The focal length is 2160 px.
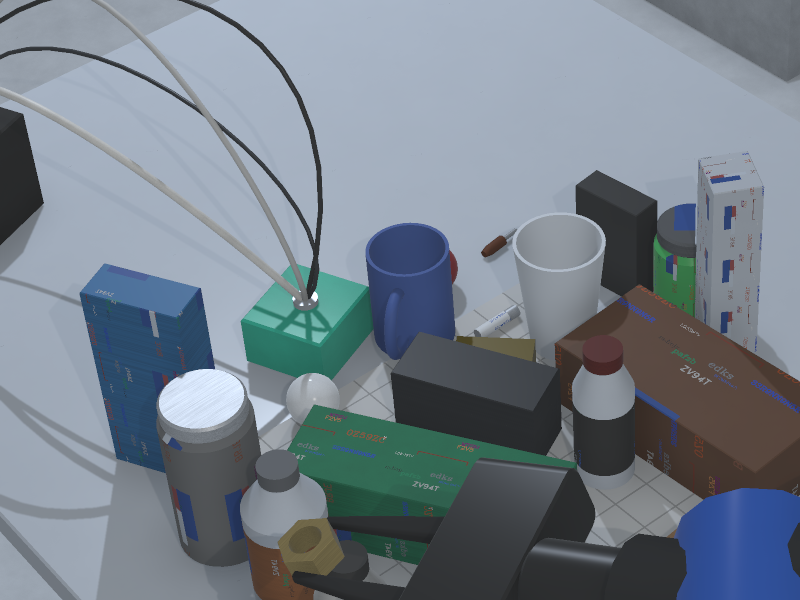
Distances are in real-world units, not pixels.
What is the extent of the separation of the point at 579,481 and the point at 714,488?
445 mm

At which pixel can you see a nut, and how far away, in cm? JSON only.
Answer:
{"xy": [307, 539], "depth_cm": 126.7}

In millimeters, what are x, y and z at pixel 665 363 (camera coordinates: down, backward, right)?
(49, -1667, 205)

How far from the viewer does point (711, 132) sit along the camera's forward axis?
1991 mm

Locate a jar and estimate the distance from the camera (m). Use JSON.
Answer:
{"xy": [208, 461], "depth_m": 1.549}

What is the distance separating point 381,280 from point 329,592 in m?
0.546

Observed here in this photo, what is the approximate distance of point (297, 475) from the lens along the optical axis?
59.84 inches

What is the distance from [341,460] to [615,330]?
0.826 feet

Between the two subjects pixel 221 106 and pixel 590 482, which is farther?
pixel 221 106

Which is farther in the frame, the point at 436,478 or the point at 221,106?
the point at 221,106

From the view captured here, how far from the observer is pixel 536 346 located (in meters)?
1.776

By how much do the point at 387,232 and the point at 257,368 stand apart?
6.17 inches

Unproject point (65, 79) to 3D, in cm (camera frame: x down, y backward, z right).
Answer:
(-21.7, -213.2, -33.0)

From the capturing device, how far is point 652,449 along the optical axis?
5.458 feet

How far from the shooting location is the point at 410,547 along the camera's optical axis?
1.605 metres

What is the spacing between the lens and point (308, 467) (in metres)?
1.602

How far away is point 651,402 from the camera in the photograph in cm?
163.6

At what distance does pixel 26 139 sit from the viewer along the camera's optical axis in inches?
75.96

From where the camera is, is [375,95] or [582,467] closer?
[582,467]
